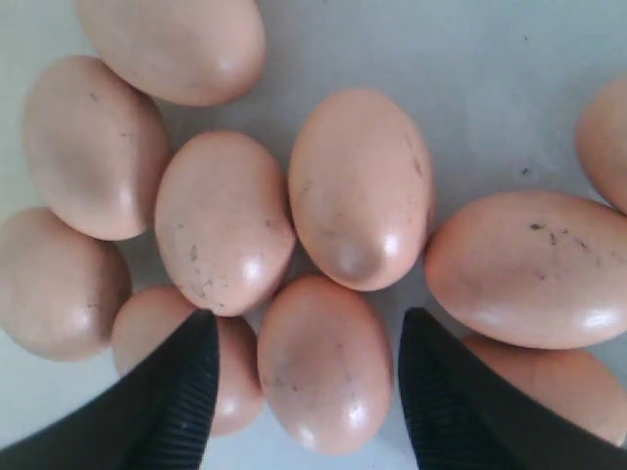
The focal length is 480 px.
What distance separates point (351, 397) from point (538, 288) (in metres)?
0.057

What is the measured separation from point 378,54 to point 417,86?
17 mm

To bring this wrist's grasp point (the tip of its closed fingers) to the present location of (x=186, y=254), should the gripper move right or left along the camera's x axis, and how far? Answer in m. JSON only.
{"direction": "left", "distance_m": 0.034}

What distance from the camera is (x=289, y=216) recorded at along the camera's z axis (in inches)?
5.44

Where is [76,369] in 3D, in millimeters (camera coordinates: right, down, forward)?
(-101, 67, 210)

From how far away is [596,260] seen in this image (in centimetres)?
11.0

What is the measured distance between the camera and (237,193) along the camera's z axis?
0.425 ft

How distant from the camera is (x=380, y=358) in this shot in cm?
13.9

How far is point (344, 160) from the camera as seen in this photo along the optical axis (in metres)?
0.121

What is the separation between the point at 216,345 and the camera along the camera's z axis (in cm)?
11.5

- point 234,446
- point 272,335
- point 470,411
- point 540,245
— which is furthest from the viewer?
point 234,446

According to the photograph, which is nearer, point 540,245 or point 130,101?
point 540,245

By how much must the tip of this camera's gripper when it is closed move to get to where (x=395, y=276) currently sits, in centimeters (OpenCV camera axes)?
(2.4, -1.5, 1.3)

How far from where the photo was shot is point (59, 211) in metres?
0.147

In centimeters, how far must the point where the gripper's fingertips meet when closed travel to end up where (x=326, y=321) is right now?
1.8

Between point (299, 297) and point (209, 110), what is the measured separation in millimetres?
77

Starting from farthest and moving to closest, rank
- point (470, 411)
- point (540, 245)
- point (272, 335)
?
point (272, 335)
point (540, 245)
point (470, 411)

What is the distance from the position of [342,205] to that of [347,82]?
5.8 cm

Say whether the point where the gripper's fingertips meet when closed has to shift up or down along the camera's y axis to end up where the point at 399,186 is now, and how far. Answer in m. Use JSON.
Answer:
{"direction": "up", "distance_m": 0.039}

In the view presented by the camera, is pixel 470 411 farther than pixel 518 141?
No

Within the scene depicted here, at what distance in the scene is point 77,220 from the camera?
14.7 centimetres

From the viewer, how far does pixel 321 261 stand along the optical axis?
13.4 cm

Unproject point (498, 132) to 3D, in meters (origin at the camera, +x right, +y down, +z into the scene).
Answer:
(0.059, -0.026, 0.155)

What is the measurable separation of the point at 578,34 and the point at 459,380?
116 mm

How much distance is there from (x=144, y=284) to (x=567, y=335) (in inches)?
5.77

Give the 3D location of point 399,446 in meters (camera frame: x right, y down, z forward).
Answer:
(0.033, 0.088, 0.184)

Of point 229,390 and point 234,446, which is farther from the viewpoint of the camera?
point 234,446
